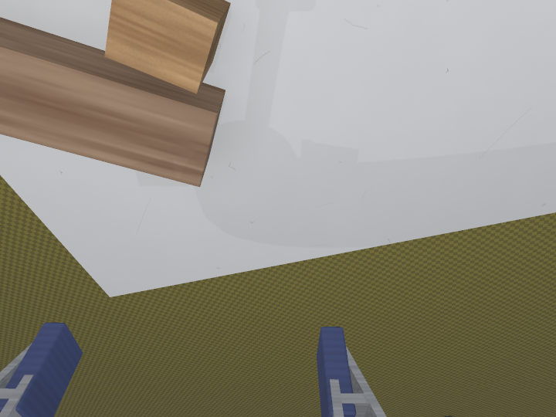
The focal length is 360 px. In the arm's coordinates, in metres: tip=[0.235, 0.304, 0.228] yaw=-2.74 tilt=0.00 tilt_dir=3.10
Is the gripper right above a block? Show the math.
Block: pixel (167, 37)
Spot straight below the gripper: (242, 115)
Offset right in the picture: about -0.028 m
Offset up in the picture: about 0.061 m
Picture right, in the arm's axes = (cos(yaw), sin(yaw)) = (cos(-2.74), sin(-2.74)) = (-0.920, -0.391)
Picture up, in the arm's axes = (-sin(yaw), cos(yaw)) = (0.391, -0.920)
Move = offset right * picture right + offset up * picture up = -0.028 * (-0.920, -0.391) + 0.061 * (0.391, -0.920) = (0.050, -0.045) m
Target = tip + move = (0.235, 0.304) + (0.050, -0.045) = (0.285, 0.259) m
Length of the move = sqrt(0.050^2 + (-0.045)^2) = 0.067 m
Lined up (within 0.02 m)? 0.067 >= 0.02, so no
